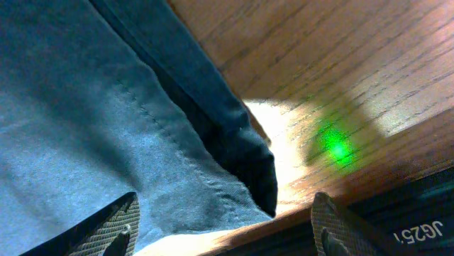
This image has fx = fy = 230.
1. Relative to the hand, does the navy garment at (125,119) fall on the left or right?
From what I can see, left.
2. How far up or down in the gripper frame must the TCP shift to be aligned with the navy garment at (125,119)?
Just 42 millimetres up.
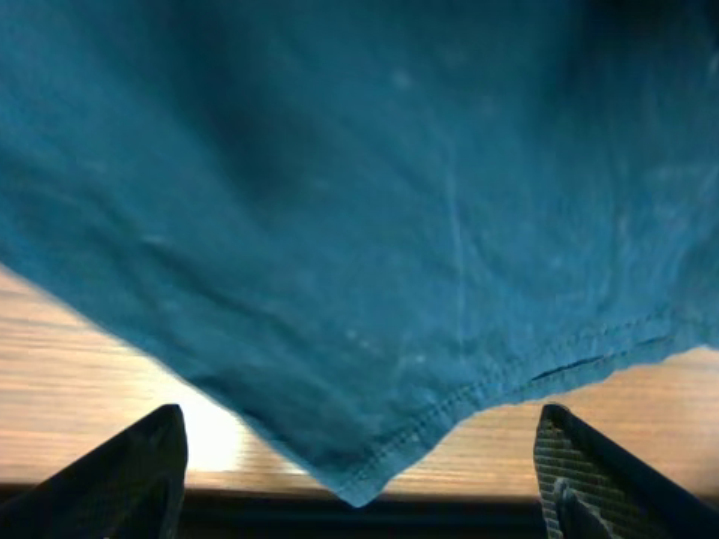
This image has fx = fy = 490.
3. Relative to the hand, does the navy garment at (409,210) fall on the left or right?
From what I can see, right.
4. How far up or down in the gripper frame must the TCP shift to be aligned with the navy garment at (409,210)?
Just 32 millimetres up.
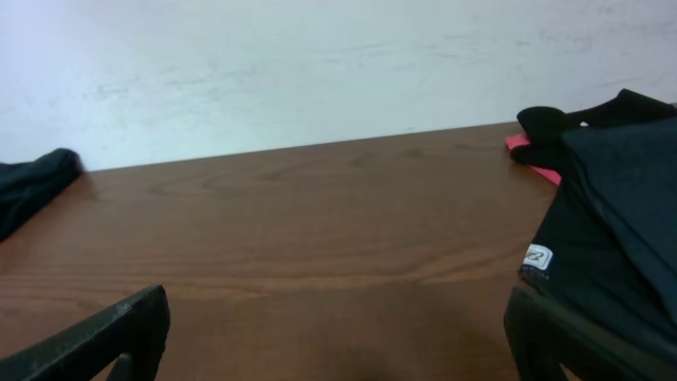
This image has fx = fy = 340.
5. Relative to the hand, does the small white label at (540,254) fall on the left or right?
From what I can see, right.
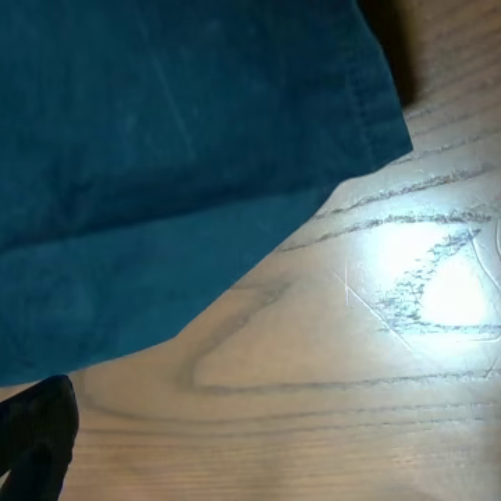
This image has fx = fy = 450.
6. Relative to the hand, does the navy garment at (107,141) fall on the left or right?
From what I can see, left.
